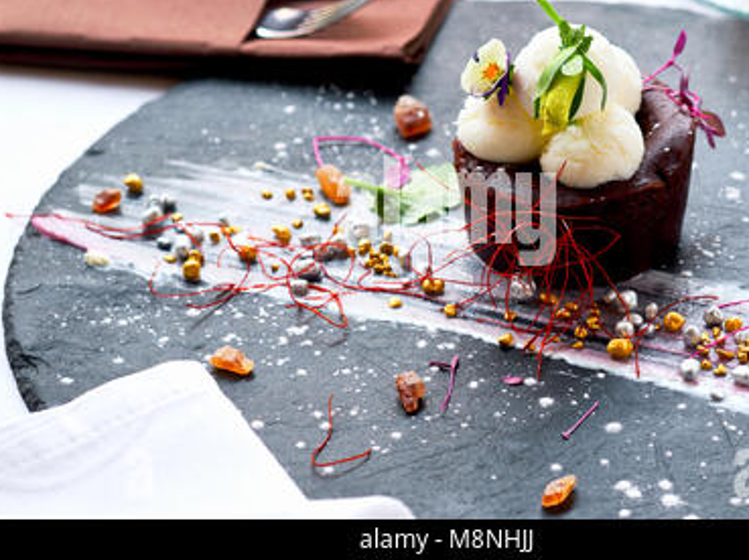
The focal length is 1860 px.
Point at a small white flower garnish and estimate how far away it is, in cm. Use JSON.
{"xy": [488, 72], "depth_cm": 56.0}
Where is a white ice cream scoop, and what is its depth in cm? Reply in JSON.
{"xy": [593, 92], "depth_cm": 55.3}
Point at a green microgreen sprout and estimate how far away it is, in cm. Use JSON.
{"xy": [563, 67], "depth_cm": 54.4}
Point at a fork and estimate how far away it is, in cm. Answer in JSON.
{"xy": [317, 15], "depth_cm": 70.1}
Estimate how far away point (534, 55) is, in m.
0.56
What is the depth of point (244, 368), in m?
0.55
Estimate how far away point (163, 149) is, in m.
0.66
